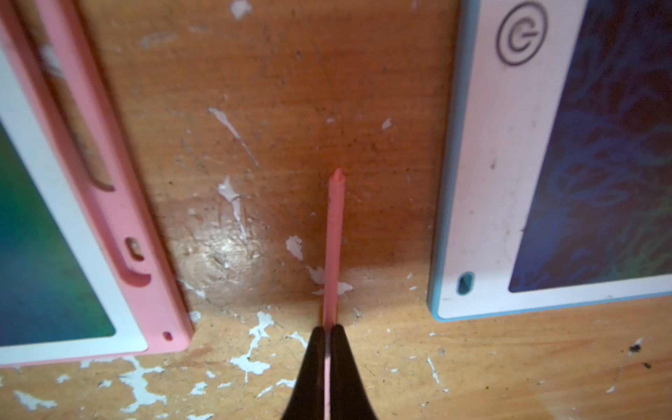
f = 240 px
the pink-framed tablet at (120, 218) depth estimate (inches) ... 3
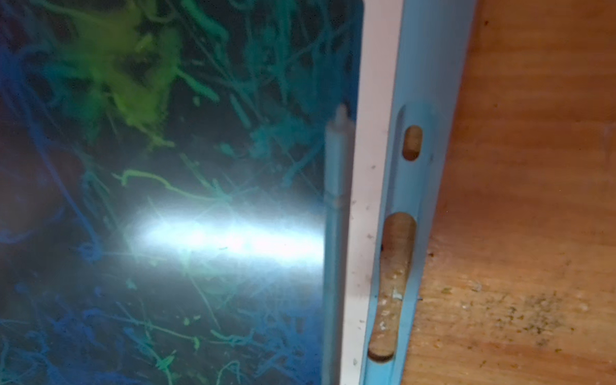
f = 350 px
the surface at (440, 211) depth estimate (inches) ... 4
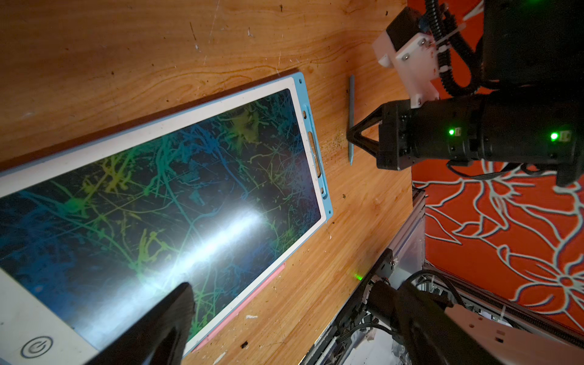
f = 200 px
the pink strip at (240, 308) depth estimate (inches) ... 9
